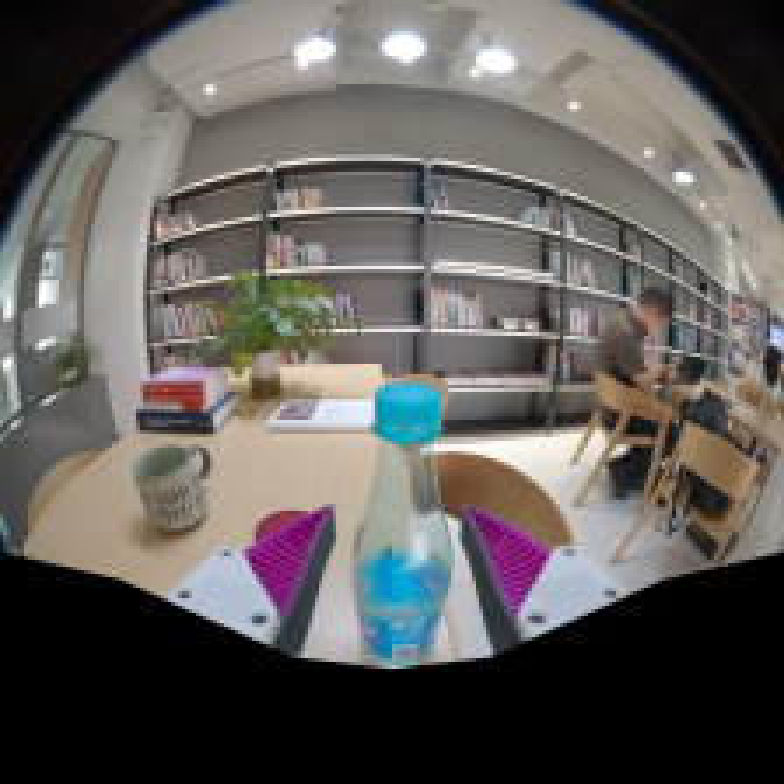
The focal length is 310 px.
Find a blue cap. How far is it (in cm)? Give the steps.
Position in the image: (404, 411)
Edge pixels: (376, 413), (439, 413)
Apparent size = 439 − 376 = 63 px
Real size ≈ 2.7 cm
Depth = focal length × real size / apparent size = 310 × 2.7 / 63 = 13.3 cm
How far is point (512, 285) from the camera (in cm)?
222.8
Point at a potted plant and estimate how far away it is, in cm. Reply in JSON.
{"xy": [257, 323], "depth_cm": 69.1}
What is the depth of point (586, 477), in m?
1.676
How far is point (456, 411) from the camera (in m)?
2.527
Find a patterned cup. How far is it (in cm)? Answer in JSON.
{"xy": [166, 477], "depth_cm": 27.6}
